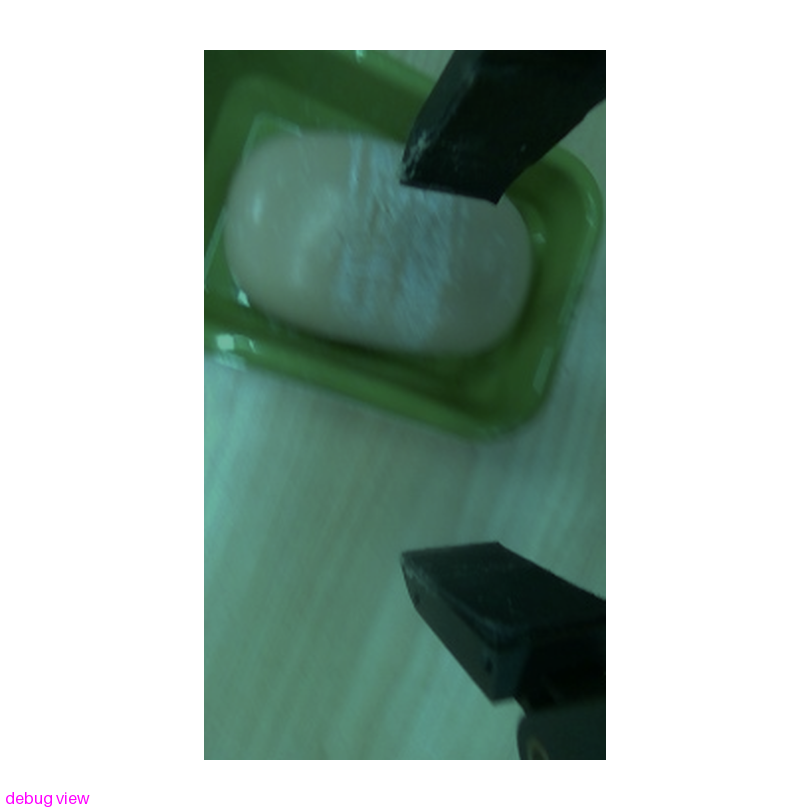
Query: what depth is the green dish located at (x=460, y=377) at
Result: 14.9 cm.
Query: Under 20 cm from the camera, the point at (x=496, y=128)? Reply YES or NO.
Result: YES.
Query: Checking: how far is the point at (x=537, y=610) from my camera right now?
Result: 6.7 cm.
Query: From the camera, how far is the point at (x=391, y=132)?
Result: 13.9 cm.
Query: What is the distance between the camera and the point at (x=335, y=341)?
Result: 13.7 cm.
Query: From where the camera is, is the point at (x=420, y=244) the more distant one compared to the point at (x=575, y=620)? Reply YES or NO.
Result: YES.
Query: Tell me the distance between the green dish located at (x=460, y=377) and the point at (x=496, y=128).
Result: 8.7 cm.
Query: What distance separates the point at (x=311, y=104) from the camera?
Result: 13.7 cm.
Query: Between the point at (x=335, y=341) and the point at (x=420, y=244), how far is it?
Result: 4.1 cm.
